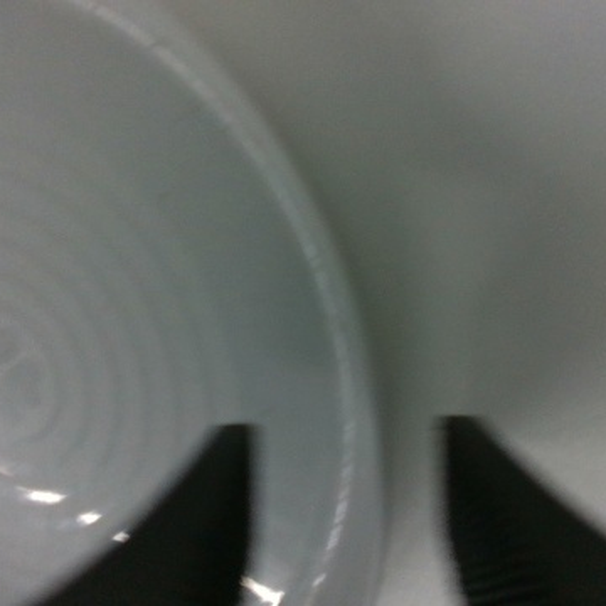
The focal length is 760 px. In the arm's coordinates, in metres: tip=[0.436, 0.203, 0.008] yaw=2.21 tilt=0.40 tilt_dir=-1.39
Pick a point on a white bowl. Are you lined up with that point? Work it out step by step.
White bowl: pixel (66, 300)
Spot straight below the gripper: (388, 472)
Offset right in the picture ≈ -0.064 m
Offset up in the picture ≈ 0.029 m
Picture right, in the arm's axes = (cos(yaw), sin(yaw)) = (cos(2.21), sin(2.21)) = (-0.597, 0.803)
Picture up, in the arm's axes = (-sin(yaw), cos(yaw)) = (-0.803, -0.597)
Move = offset right · picture right + offset up · picture up = -0.064 · (-0.597, 0.803) + 0.029 · (-0.803, -0.597) = (0.015, -0.069) m
Goal = tip + move = (0.436, 0.203) + (0.015, -0.069) = (0.451, 0.134) m
Distance to move = √(0.015² + (-0.069)²) = 0.071 m
Lined up (within 0.02 m)? 0.071 ≥ 0.02, so no
